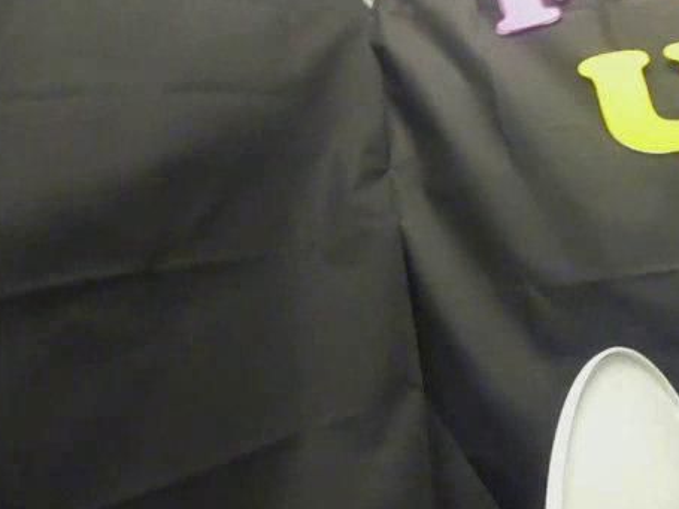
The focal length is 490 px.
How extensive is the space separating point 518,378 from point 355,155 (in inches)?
27.28

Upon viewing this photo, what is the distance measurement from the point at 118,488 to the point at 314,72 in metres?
1.06

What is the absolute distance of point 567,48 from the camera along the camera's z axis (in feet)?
3.38

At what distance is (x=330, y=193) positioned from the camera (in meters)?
1.06

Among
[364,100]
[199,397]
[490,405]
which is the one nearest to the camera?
[199,397]

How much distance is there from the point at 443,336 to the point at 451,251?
0.22m

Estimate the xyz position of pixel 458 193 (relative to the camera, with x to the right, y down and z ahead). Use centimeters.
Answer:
(26.4, -16.4, 109.9)

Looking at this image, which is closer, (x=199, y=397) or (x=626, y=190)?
(x=199, y=397)

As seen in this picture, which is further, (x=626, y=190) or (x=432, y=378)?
(x=432, y=378)

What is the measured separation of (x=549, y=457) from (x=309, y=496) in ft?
1.78

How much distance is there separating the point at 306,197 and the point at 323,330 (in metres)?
0.31

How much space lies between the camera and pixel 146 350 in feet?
2.37

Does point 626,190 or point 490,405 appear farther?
point 490,405

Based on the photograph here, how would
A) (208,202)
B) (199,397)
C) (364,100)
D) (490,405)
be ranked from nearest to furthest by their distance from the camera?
(199,397), (208,202), (490,405), (364,100)

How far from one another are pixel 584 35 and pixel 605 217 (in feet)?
1.87

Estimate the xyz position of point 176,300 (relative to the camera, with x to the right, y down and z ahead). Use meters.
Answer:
(-0.274, 0.072, 0.785)

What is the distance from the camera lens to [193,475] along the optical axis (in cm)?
67.5

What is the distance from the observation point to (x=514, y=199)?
1.03m

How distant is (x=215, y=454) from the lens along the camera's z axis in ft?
2.33

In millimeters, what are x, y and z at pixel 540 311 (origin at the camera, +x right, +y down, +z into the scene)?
(425, 133, 969)

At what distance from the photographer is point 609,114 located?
0.94 metres

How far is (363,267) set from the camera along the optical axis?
3.419 ft

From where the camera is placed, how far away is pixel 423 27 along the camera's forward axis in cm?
127.9
